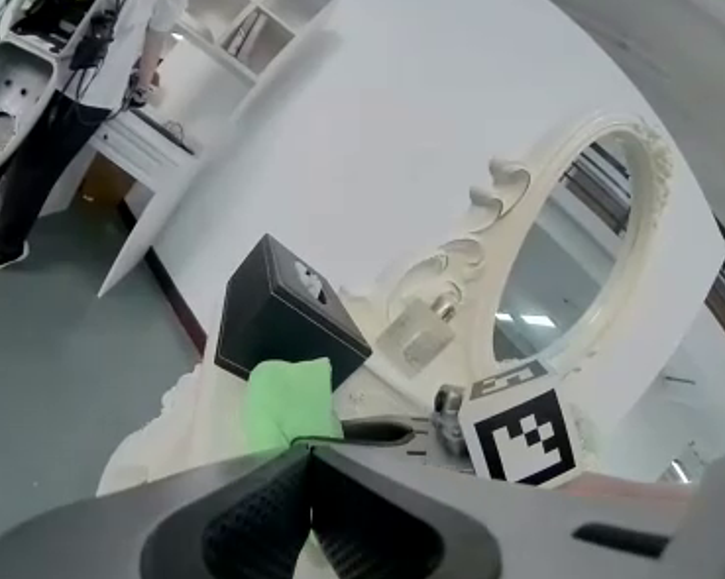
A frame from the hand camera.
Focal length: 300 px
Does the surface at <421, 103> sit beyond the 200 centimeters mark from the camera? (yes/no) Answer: no
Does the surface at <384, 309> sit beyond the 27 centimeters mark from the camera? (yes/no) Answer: yes
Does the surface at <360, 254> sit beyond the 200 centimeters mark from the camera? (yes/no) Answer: no
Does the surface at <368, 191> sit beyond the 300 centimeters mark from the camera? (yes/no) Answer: no
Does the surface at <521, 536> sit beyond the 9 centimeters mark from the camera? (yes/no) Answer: no
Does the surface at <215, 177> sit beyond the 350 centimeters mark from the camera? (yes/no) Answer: no
